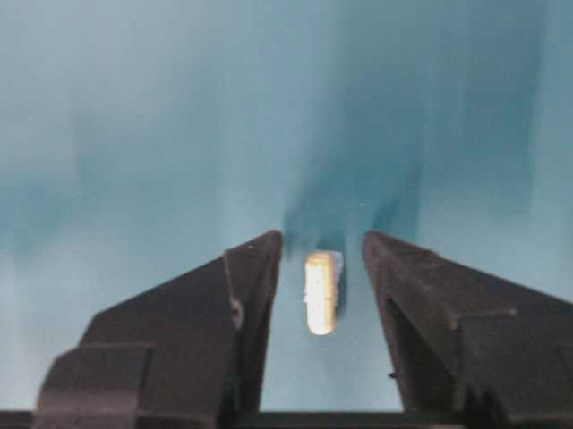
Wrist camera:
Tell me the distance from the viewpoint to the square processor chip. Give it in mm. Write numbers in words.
no square processor chip in view
So how far away from us is the rod in this picture, in mm? Write numbers in words.
one hundred forty-two millimetres
